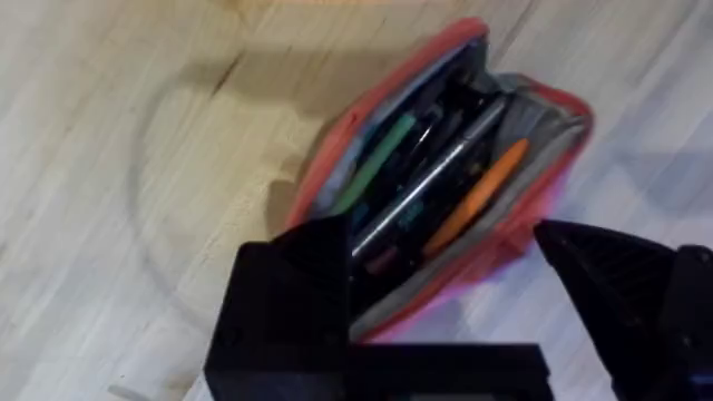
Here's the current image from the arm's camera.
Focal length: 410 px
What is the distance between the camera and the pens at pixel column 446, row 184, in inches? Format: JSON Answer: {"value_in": 9.3}
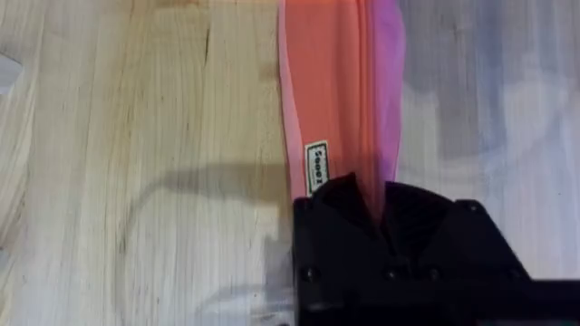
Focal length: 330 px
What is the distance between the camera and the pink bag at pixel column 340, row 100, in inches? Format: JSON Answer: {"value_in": 8.0}
